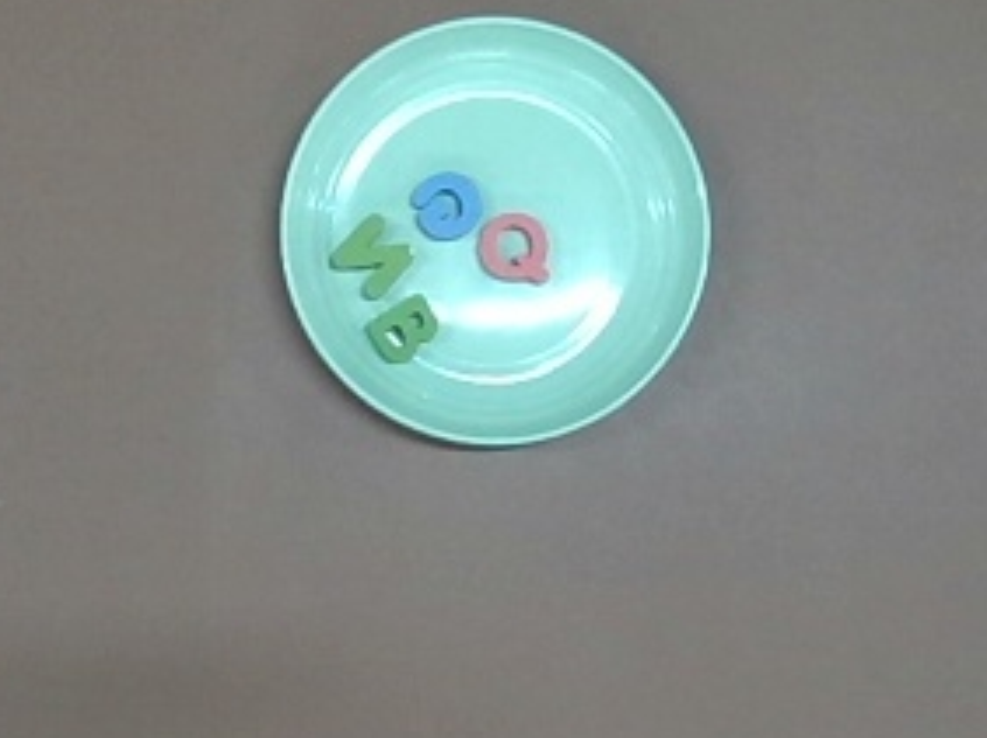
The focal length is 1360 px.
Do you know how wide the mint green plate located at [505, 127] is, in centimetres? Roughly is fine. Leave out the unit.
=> 20
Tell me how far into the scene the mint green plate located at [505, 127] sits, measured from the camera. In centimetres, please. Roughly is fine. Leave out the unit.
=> 64
